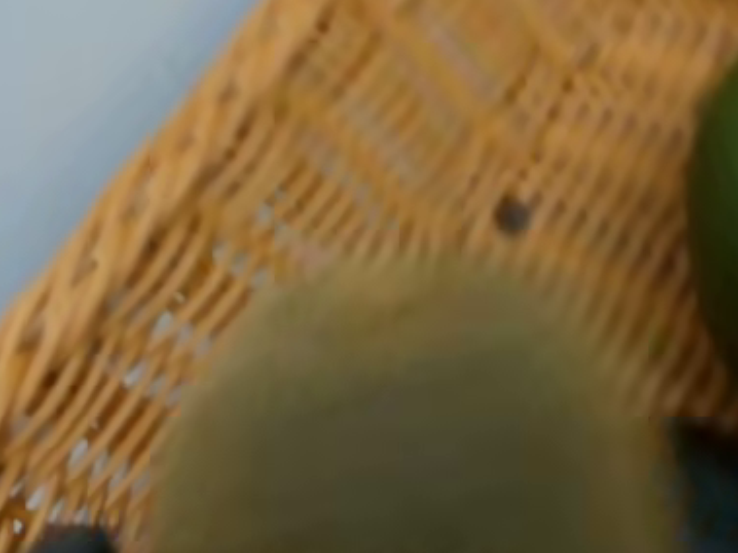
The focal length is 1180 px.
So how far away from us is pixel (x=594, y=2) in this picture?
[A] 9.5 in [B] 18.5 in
A
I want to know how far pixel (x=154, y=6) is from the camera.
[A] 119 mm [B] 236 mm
B
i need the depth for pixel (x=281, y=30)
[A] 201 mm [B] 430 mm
A
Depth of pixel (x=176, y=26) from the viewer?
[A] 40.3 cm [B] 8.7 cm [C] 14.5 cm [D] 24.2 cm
D
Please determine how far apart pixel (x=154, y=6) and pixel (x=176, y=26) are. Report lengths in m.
0.007 m
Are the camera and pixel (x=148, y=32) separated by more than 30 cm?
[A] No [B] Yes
A
